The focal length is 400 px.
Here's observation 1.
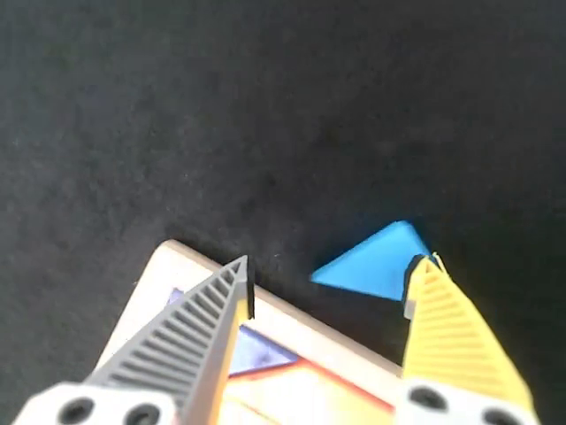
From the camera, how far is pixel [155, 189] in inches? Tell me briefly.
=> Approximately 5.4 inches.
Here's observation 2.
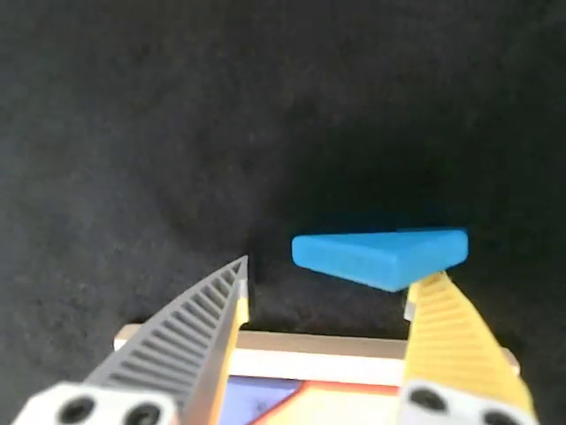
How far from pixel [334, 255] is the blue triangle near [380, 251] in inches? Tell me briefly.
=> Approximately 0.5 inches.
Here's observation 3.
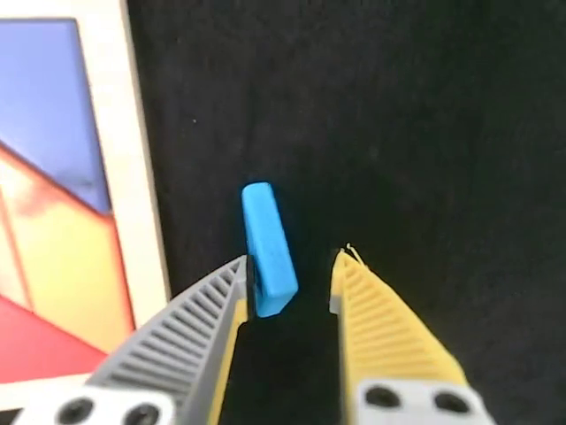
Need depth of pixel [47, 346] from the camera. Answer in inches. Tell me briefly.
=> 5.1 inches from the camera.
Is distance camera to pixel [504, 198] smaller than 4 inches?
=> nope
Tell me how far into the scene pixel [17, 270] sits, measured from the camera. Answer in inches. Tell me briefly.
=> Around 4.7 inches.
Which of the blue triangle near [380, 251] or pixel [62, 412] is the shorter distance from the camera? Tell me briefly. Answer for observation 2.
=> It's pixel [62, 412].
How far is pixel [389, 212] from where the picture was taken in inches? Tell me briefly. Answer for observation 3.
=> It's about 5.4 inches away.
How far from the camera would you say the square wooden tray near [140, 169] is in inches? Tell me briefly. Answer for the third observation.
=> Roughly 4.6 inches from the viewpoint.
